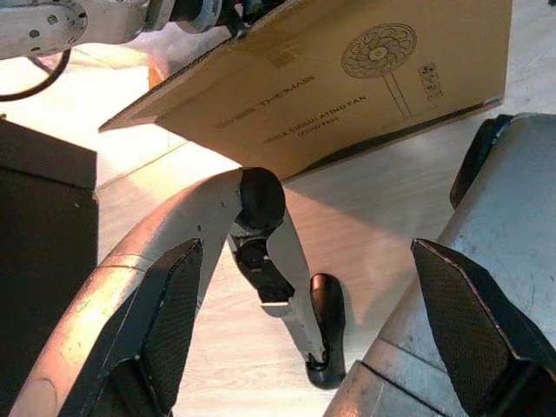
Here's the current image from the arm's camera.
Q: If I'm looking through this camera, how far away is the spot at column 132, row 30?
A: It's about 23.6 centimetres away.
Q: How far is the spot at column 321, row 122 from where the picture was taken?
A: Roughly 52.2 centimetres from the viewpoint.
Q: Would the spot at column 294, row 373 be more than 100 centimetres from the camera in this shot? Write 1 for yes and 0 for no.
A: 0
